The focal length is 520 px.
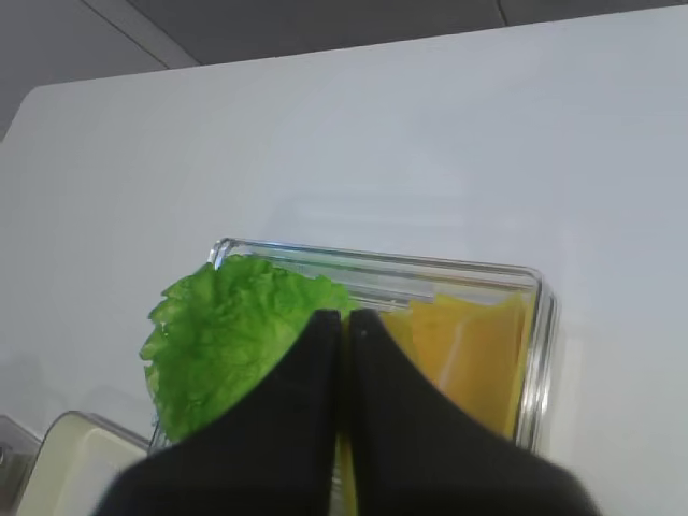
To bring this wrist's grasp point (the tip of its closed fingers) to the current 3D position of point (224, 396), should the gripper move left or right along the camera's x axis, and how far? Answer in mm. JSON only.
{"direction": "left", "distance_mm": 70}

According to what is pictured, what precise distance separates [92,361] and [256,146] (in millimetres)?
233

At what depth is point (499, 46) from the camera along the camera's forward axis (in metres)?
0.355

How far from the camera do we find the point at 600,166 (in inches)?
11.43

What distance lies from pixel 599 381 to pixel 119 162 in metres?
0.490

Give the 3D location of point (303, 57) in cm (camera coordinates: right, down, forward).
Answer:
(-3.8, -16.1, 46.1)

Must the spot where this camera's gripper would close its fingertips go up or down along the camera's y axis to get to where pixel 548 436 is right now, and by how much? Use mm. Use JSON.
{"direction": "down", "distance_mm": 69}

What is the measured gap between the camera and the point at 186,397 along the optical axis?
285 millimetres

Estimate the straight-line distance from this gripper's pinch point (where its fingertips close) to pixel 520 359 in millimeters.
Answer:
111

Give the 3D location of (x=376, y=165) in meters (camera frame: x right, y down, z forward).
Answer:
(0.021, -0.055, 0.372)

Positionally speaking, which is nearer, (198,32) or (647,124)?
(647,124)

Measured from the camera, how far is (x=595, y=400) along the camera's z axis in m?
0.250

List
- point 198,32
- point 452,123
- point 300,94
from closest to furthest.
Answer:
point 452,123, point 300,94, point 198,32

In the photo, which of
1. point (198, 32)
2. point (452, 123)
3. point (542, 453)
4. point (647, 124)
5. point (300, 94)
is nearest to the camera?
point (542, 453)

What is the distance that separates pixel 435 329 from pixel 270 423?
196 mm

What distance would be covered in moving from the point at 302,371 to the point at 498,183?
10.12 inches

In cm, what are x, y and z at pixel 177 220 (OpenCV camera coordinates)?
(-15.0, -1.9, 46.7)

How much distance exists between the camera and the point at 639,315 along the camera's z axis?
10.01 inches

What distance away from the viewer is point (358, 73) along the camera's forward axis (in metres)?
0.417

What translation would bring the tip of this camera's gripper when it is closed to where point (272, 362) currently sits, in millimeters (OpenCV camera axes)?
(-43, 46, 185)

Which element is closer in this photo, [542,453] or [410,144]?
[542,453]

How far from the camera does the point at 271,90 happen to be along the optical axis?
0.466m

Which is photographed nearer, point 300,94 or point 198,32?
point 300,94

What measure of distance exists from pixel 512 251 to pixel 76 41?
110.9 centimetres

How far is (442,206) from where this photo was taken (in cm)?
33.2

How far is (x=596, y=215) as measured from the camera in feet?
0.924
